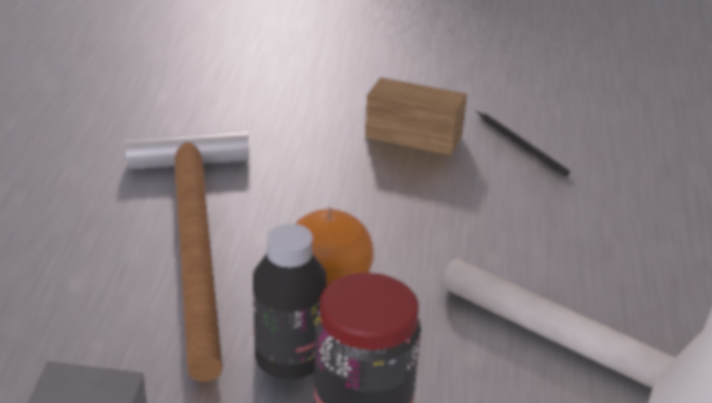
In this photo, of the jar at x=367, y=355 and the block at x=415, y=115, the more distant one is the block.
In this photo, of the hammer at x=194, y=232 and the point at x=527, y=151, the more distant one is the point at x=527, y=151.
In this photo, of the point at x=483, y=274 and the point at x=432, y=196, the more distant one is the point at x=432, y=196.
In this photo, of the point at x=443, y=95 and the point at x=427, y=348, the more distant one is the point at x=443, y=95.
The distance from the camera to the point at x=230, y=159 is thirty-eight inches.
